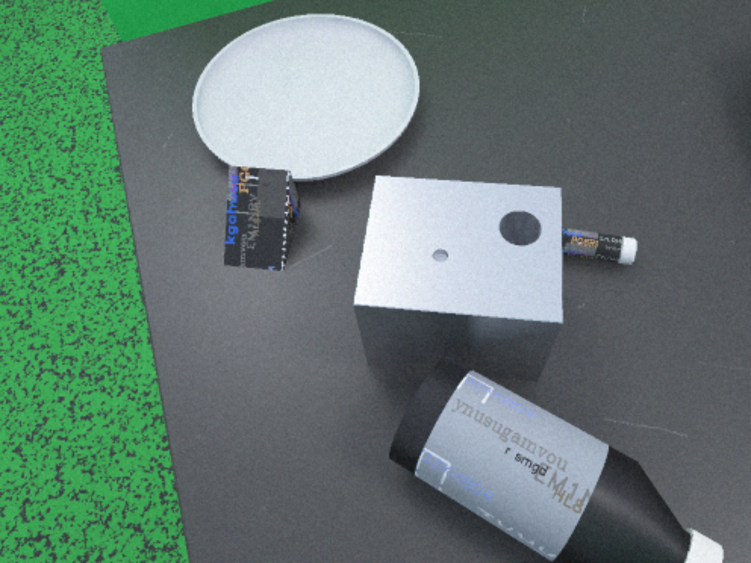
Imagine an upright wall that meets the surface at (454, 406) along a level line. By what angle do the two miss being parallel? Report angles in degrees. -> 87
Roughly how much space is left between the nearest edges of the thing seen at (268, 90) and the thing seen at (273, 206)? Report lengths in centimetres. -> 1.0
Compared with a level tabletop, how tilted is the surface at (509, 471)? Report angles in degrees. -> 23
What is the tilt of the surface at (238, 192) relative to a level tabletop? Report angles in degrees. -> 36
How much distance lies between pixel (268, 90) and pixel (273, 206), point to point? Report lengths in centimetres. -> 12.9
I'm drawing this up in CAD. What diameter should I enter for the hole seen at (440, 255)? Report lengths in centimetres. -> 0.8
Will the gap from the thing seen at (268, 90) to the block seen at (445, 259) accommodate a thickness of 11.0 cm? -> No.
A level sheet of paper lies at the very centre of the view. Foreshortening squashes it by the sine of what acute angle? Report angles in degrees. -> 61
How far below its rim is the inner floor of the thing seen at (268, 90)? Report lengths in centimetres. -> 1.2
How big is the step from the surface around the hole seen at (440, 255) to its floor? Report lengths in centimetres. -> 0.4
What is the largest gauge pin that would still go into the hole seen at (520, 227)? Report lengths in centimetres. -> 2.1
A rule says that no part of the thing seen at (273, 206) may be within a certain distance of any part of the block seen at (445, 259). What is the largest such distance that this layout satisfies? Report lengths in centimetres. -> 6.3
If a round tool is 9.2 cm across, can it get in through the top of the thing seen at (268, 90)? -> Yes.
